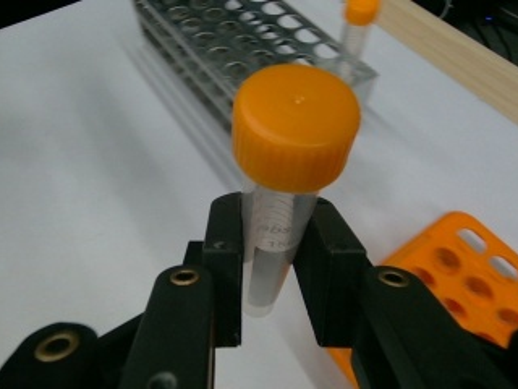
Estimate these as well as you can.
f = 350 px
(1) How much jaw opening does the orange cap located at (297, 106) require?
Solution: 1.9 centimetres.
